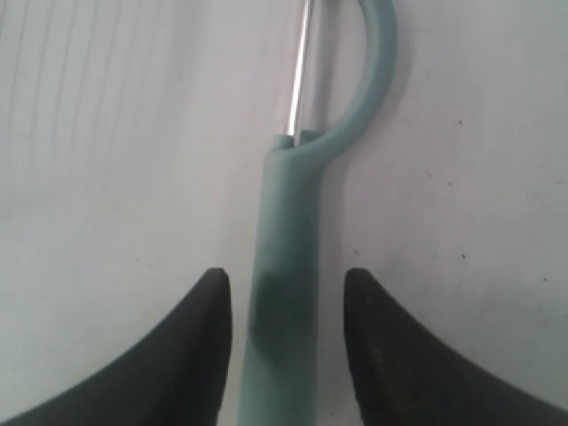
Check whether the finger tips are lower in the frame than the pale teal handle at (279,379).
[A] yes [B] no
B
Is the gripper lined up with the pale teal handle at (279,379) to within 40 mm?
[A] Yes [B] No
A
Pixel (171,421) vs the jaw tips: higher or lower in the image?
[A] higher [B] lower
B
